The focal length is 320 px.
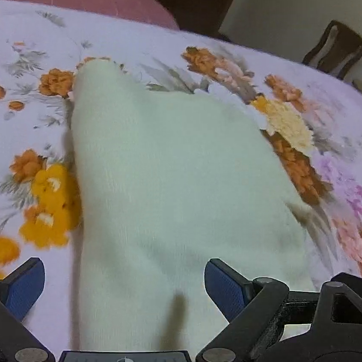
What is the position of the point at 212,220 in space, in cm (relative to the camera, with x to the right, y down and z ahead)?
(2.1, 2.6, 21.5)

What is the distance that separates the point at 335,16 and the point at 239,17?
132.1 centimetres

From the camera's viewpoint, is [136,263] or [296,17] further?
[296,17]

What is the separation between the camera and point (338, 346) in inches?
2.41

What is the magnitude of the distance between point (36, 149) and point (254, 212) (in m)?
0.177

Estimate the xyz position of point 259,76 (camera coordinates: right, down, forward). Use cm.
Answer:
(14.6, -18.5, 54.6)

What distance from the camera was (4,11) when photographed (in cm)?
37.8

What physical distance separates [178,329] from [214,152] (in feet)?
0.479

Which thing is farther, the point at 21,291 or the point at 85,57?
the point at 85,57

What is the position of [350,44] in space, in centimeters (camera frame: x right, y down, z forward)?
(128.5, -98.0, 196.8)

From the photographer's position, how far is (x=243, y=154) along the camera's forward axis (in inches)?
11.02

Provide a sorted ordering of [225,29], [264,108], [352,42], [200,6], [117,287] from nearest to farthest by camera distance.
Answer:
[117,287] < [264,108] < [352,42] < [200,6] < [225,29]

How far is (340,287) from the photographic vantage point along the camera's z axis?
92 millimetres

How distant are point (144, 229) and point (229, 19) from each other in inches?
144.33

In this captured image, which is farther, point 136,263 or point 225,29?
point 225,29

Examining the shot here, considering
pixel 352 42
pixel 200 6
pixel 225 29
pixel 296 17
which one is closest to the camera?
pixel 352 42

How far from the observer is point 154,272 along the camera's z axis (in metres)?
0.172

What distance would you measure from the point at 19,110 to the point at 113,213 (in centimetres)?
15.4

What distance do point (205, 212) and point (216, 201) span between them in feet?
0.052

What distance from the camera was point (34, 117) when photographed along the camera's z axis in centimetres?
25.8

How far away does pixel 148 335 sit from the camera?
0.154 meters

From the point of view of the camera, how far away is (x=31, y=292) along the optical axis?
4.34 inches

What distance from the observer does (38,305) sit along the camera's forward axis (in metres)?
0.157
